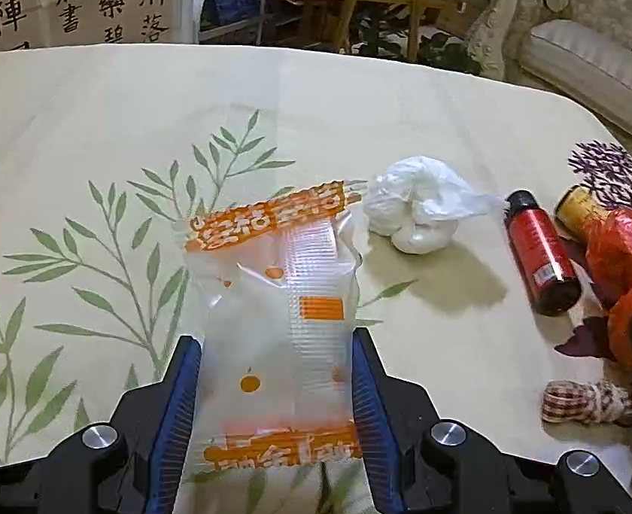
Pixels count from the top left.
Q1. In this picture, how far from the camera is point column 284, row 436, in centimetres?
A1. Its depth is about 10.6 cm.

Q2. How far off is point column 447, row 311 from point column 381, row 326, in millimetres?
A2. Close to 32 mm.

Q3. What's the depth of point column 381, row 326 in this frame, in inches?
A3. 7.1 in, roughly.

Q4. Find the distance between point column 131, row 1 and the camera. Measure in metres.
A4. Roughly 0.780 m from the viewpoint.

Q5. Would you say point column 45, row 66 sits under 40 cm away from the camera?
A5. yes

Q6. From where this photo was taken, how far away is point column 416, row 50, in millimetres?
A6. Maybe 1237 mm.

